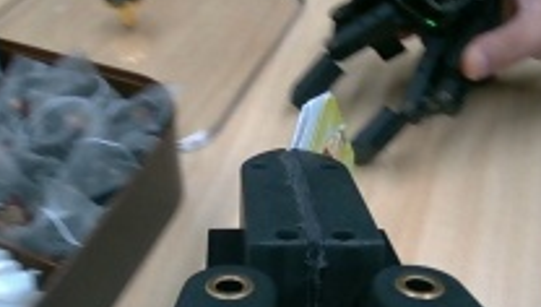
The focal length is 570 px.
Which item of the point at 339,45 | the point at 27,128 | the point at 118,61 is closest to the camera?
the point at 27,128

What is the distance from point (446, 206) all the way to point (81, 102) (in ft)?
0.725

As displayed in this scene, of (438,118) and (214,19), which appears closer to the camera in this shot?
(438,118)

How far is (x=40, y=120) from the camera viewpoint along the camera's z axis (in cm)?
30.1

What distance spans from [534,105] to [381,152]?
0.139m

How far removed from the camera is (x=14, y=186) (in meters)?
0.260

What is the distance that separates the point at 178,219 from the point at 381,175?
0.432 feet

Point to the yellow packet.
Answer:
[326,126]

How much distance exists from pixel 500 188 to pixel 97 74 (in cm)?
25.4

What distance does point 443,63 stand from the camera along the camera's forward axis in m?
0.344

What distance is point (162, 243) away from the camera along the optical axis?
31.9 cm

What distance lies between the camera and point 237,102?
1.364ft

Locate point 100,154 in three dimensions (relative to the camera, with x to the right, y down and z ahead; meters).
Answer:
(-0.084, 0.001, 0.278)

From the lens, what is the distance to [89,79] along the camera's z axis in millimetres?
318

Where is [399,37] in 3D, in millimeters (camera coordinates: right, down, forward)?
(89, -79, 405)

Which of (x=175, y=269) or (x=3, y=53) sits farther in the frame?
(x=3, y=53)

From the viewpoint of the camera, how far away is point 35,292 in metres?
0.237

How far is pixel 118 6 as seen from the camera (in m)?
0.453
